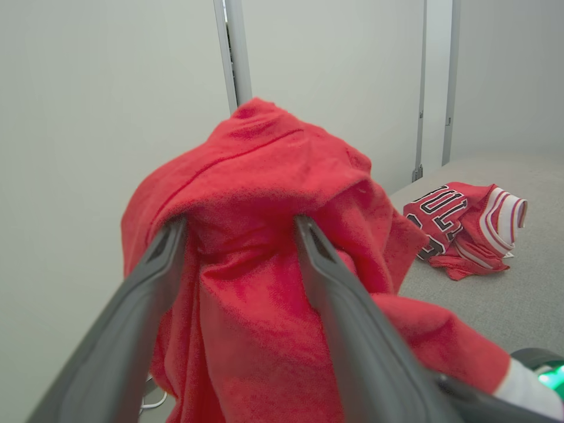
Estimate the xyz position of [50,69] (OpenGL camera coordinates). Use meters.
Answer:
(-0.389, 0.240, -0.427)

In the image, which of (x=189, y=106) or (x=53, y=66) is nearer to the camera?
(x=53, y=66)

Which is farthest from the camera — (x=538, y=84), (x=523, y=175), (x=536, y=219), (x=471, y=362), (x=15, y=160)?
(x=538, y=84)

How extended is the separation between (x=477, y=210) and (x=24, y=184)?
0.750 meters

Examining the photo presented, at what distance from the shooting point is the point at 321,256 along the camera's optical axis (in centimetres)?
8.8

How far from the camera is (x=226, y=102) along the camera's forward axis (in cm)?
69.2

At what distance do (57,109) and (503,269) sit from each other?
2.547 feet

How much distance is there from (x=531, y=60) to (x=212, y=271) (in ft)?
4.585

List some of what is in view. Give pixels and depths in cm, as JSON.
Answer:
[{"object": "red jersey", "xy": [462, 226], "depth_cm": 47.6}]

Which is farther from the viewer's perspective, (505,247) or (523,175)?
(523,175)

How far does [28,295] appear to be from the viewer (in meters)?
0.472

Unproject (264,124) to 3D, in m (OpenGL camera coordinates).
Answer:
(-0.007, 0.037, -0.121)

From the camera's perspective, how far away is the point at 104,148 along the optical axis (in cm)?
51.6

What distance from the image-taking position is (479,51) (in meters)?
1.132

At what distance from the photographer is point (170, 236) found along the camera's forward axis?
9.1cm

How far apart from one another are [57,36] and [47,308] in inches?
19.56

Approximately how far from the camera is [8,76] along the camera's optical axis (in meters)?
0.389

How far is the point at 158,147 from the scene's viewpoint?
59.3 centimetres
